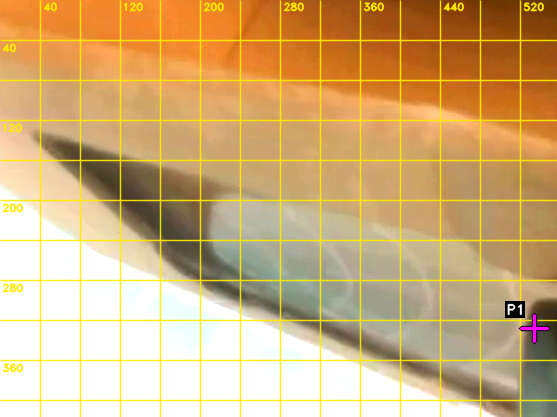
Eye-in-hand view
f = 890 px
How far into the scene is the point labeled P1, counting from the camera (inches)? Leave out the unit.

4.5

